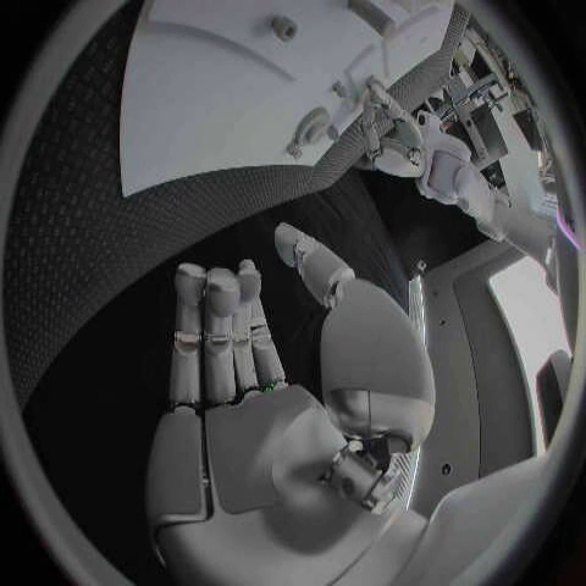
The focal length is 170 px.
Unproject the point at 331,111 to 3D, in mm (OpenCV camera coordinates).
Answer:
(69, -235, 201)

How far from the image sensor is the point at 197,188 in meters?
0.17

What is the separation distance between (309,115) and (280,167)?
11.0cm

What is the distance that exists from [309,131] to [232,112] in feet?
0.43

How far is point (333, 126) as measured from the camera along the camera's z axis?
0.792 feet

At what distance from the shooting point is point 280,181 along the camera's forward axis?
1.071 ft

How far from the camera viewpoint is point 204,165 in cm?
14.3

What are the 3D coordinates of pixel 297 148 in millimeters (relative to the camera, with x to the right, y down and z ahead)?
(13, -180, 219)

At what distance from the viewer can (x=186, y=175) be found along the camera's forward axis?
0.14 m

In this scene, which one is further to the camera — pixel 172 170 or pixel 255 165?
pixel 255 165

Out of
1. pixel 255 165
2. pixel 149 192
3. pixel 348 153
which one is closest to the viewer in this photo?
pixel 149 192

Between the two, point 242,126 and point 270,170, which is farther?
point 270,170

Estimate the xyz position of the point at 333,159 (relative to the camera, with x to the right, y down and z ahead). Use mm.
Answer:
(137, -327, 432)

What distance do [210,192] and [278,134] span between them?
0.11 metres

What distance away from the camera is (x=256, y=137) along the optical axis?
162 millimetres

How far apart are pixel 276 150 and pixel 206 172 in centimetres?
11.4

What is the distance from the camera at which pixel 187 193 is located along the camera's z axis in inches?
6.21

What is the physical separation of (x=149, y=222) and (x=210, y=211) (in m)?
0.10

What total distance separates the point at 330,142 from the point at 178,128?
330 mm

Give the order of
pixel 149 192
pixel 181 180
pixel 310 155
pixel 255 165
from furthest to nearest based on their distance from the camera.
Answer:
pixel 310 155
pixel 255 165
pixel 181 180
pixel 149 192

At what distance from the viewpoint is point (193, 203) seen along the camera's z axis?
0.18 meters

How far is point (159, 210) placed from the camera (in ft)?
0.46
